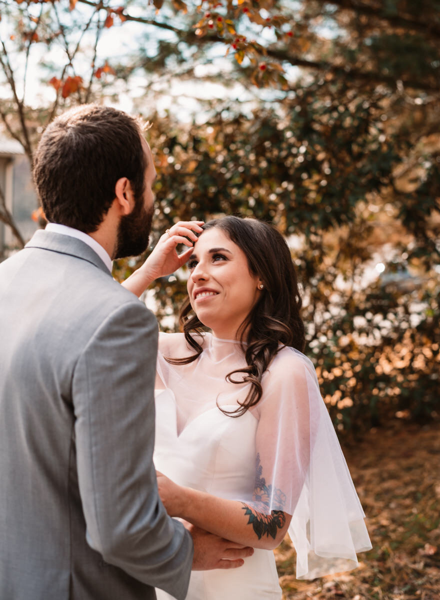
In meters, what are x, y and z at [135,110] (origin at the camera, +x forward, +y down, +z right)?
(5.12, -1.72, -0.77)

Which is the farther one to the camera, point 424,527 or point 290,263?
point 424,527

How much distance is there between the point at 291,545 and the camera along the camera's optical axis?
13.3 feet

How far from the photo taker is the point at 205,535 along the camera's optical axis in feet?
5.44

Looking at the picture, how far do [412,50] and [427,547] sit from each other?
4.88 metres

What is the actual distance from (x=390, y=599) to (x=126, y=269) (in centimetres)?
281

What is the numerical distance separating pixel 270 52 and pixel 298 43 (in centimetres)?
45

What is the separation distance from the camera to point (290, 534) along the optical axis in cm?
218

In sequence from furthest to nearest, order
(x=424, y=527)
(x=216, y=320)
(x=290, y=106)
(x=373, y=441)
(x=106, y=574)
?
1. (x=373, y=441)
2. (x=290, y=106)
3. (x=424, y=527)
4. (x=216, y=320)
5. (x=106, y=574)

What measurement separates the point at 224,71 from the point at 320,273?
2358mm

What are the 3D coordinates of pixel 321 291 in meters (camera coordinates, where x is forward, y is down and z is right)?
(5.23, -0.08, 0.94)

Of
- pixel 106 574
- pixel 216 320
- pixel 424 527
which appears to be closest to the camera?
pixel 106 574

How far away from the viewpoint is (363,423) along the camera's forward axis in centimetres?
570

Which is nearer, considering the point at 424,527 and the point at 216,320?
the point at 216,320

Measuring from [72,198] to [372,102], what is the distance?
13.2 feet

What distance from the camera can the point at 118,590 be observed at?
1.36 meters

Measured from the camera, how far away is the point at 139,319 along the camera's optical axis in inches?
49.5

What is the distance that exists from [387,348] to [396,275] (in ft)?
3.42

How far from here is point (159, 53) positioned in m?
5.22

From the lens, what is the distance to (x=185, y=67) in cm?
551

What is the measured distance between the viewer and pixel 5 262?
58.9 inches

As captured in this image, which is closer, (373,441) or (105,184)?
(105,184)

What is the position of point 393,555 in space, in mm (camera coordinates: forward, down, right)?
(3723, 1693, 1150)
